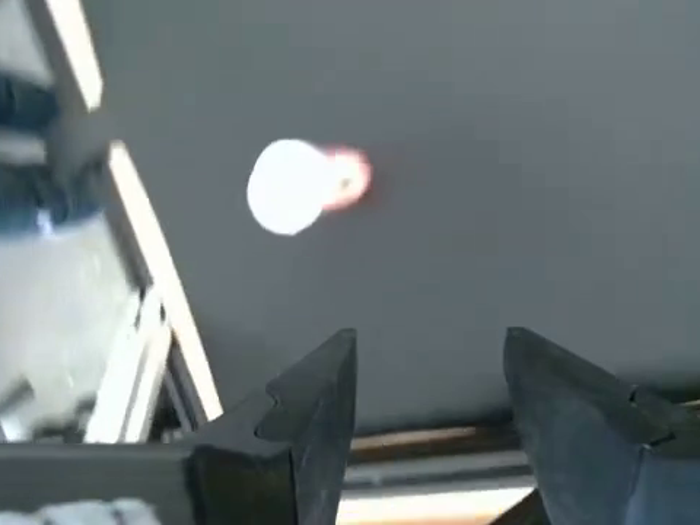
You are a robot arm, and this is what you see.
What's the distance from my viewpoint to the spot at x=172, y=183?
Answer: The depth is 25.2 centimetres.
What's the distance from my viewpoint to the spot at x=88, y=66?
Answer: The depth is 25.5 centimetres.
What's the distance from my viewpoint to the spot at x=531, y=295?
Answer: The depth is 20.3 centimetres.
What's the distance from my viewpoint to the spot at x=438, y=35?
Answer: The depth is 19.2 centimetres.
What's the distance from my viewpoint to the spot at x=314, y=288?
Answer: The depth is 23.8 centimetres.
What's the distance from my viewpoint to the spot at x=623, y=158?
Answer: The depth is 17.8 centimetres.
